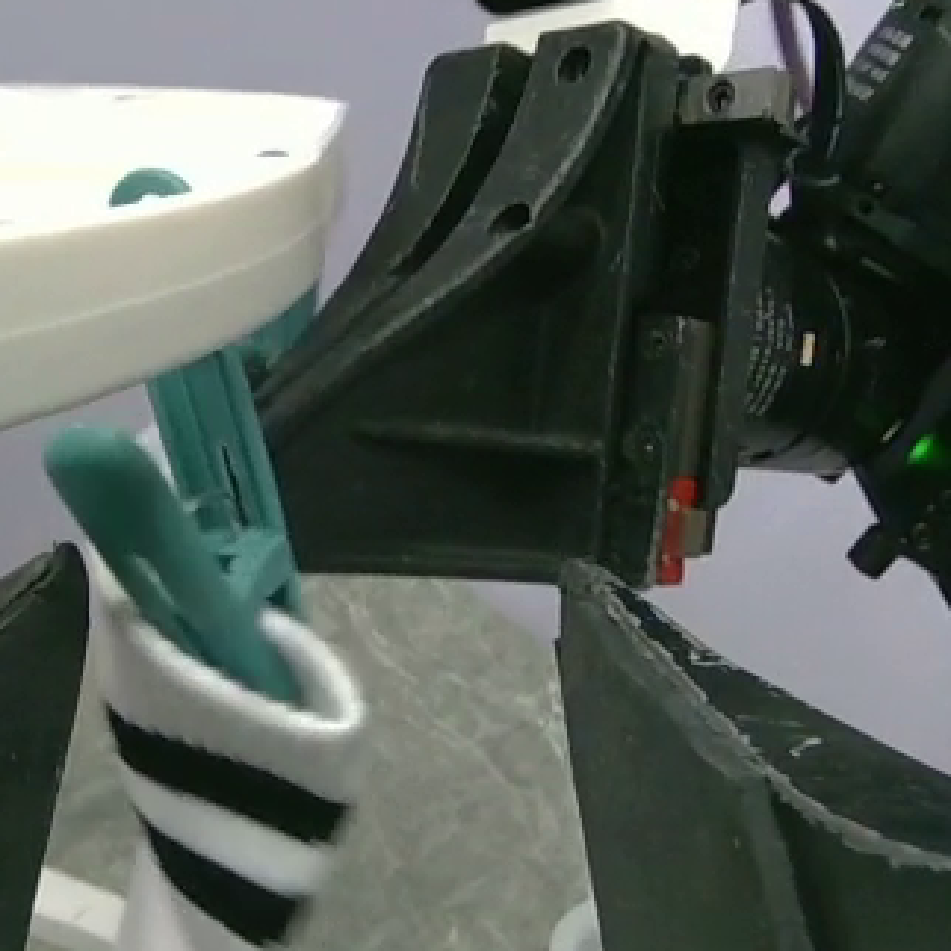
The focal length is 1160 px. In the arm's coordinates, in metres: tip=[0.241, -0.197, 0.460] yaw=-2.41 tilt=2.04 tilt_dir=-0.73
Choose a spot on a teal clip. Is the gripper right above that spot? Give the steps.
Teal clip: at (205, 615)
Where the gripper would land: (299, 679)
Offset right in the picture: about -0.014 m
Offset up in the picture: about -0.004 m
Picture right, in the arm's axes = (cos(yaw), sin(yaw)) = (cos(-2.41), sin(-2.41)) = (-0.744, -0.668)
Picture up, in the arm's axes = (-sin(yaw), cos(yaw)) = (0.668, -0.744)
Move = offset right * picture right + offset up * picture up = -0.014 * (-0.744, -0.668) + (-0.004) * (0.668, -0.744) = (0.008, 0.012) m
Goal = tip + move = (0.241, -0.197) + (0.008, 0.012) = (0.249, -0.185) m
Length of the move = sqrt(0.008^2 + 0.012^2) = 0.014 m
Lined up (within 0.02 m)? 0.014 < 0.02, so yes
